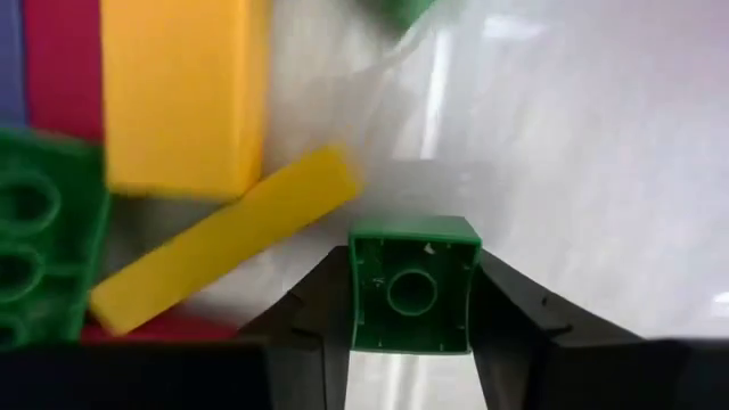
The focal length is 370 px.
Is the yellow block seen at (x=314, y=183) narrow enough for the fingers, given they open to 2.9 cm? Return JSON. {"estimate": true}
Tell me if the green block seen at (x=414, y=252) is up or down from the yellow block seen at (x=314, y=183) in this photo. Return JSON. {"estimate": "down"}
